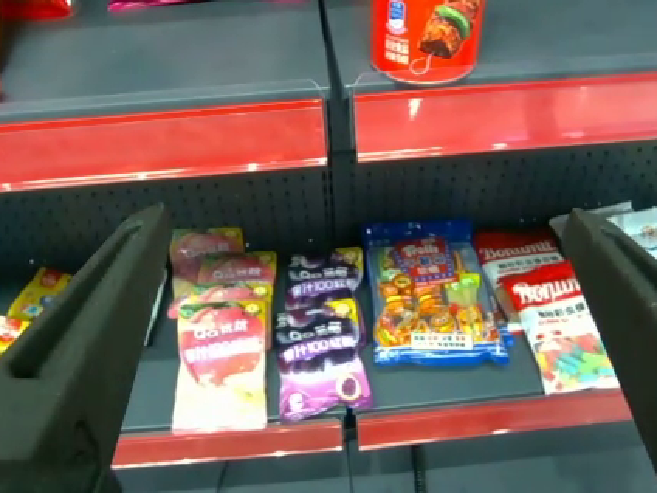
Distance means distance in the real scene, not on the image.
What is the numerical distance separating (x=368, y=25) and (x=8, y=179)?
0.26m

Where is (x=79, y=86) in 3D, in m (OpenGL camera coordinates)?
(-0.160, 0.103, -0.324)

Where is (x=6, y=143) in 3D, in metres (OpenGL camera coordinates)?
(-0.194, 0.062, -0.305)

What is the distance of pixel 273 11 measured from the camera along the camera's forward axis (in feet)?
1.34

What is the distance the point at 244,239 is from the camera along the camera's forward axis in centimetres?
77.5

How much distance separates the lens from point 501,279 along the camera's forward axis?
2.234 ft

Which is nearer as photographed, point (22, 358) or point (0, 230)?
point (22, 358)

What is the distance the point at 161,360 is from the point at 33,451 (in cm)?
62.5

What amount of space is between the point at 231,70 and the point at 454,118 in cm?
14.5

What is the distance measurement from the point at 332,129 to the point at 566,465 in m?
0.91

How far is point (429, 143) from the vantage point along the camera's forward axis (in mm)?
303

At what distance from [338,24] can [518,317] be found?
1.467 feet

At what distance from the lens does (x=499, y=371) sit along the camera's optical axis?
614 millimetres

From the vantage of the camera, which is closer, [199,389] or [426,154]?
[426,154]

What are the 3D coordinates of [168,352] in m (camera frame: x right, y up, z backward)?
(-0.210, -0.140, -0.664)

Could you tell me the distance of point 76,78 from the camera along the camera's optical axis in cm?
33.3

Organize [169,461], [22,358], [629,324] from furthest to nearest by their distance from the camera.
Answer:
[169,461] → [629,324] → [22,358]

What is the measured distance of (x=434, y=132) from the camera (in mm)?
300

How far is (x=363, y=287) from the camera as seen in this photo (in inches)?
27.90

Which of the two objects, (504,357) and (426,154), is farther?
(504,357)

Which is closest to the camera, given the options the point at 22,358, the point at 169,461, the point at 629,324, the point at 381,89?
the point at 22,358

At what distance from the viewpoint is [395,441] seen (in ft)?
1.96

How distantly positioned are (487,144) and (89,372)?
270mm
